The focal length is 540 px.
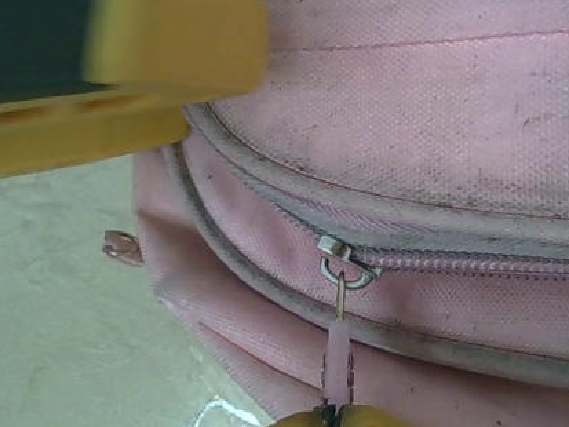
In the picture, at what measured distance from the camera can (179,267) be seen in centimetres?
14.7

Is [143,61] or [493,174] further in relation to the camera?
[493,174]

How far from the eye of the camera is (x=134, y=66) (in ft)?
0.219

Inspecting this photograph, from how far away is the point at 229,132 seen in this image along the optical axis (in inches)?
5.03

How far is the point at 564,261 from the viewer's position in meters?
0.094

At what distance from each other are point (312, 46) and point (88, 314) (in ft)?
0.503

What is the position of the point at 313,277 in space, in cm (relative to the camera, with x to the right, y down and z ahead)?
(0.7, 1.5, 12.3)

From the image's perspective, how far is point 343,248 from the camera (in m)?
0.113

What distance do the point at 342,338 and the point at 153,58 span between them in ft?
0.197

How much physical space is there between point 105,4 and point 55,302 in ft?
0.623

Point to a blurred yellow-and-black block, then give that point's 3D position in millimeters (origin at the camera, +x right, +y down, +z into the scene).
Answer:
(104, 39), at (-21, -20, 65)

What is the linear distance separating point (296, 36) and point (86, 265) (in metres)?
0.149

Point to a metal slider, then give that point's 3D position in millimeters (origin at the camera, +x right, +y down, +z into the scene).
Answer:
(349,261), at (14, 10, 113)

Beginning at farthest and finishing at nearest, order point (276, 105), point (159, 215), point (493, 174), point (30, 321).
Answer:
point (30, 321) > point (159, 215) > point (276, 105) > point (493, 174)

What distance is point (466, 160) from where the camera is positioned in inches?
3.92

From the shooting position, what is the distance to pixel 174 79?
7.3 centimetres

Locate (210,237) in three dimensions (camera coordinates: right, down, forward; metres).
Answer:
(-0.019, 0.006, 0.141)

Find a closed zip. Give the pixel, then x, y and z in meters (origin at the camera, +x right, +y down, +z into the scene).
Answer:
(557, 266), at (0.050, 0.010, 0.095)

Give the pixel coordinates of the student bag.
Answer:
(515,95)

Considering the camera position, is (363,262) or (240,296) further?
(240,296)

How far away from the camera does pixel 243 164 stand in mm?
122
